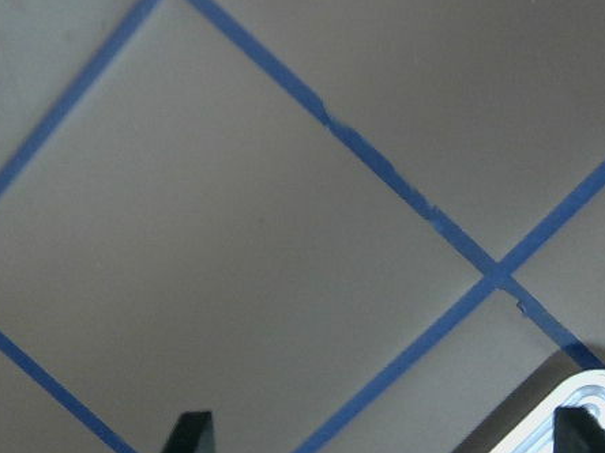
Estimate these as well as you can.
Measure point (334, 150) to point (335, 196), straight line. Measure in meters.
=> 0.025
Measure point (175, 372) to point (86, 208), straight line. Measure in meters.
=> 0.109
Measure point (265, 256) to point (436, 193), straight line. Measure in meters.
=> 0.102
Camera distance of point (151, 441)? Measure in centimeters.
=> 39.8
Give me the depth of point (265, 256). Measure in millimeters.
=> 360
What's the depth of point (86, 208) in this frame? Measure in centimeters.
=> 37.1
